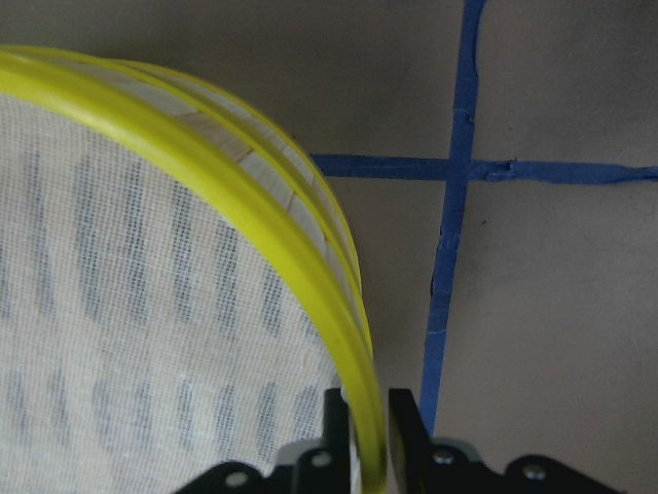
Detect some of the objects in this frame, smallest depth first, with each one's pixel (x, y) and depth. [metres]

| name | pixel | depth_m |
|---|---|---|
| blue tape | [332, 166] | 0.218 |
| blue tape | [460, 166] | 0.219 |
| blue tape | [553, 173] | 0.220 |

